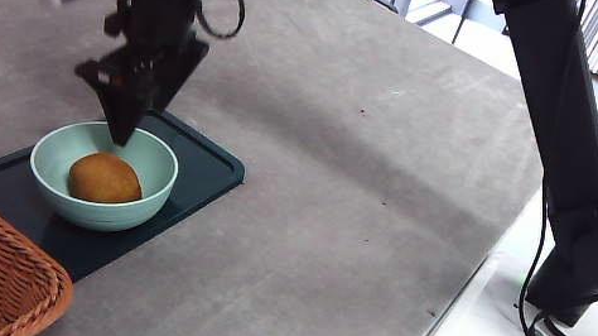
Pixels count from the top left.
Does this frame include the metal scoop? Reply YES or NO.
NO.
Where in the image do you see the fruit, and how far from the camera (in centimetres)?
(105, 178), 51.1 cm
